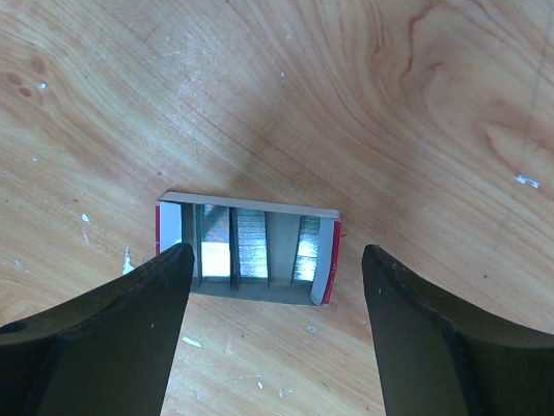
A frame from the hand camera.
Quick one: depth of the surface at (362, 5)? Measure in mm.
127
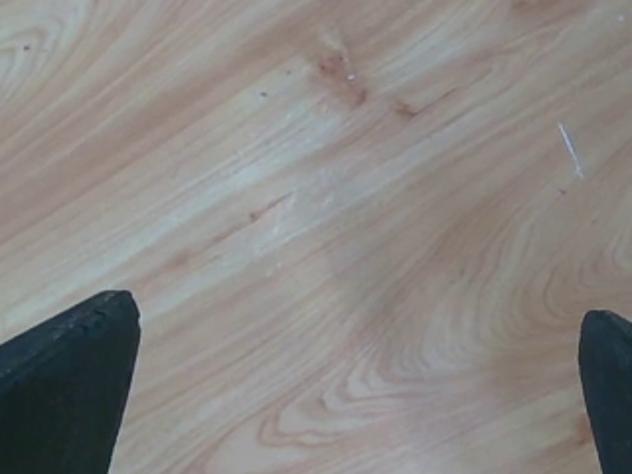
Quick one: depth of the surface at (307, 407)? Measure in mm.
316
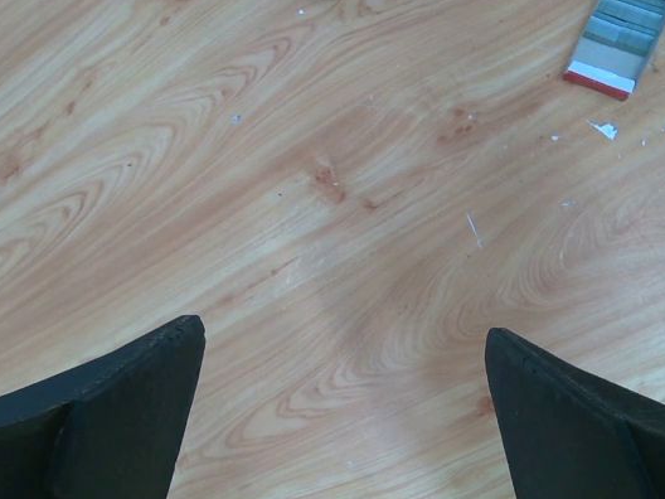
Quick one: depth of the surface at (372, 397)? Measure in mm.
303
